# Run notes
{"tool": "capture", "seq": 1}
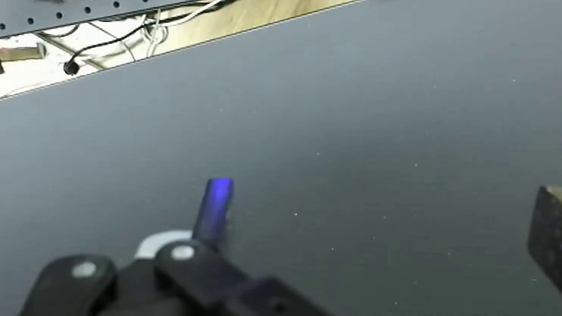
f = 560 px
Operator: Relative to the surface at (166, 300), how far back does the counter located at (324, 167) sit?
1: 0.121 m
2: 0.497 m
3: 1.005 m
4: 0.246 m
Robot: 2
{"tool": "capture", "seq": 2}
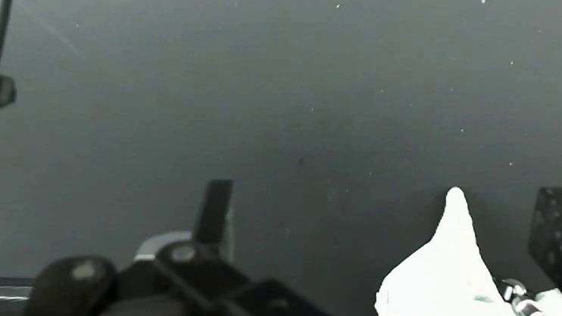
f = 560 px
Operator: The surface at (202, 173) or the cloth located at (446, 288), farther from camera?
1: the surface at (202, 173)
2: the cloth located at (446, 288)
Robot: 1
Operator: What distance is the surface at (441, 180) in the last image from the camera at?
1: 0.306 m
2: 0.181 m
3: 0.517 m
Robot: 3
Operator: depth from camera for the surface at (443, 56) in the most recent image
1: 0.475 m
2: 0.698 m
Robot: 1
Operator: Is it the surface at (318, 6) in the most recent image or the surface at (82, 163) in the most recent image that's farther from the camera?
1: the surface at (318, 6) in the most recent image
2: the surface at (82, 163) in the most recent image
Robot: 2
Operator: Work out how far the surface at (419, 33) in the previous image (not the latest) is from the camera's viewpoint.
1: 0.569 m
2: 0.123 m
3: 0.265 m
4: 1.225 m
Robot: 1
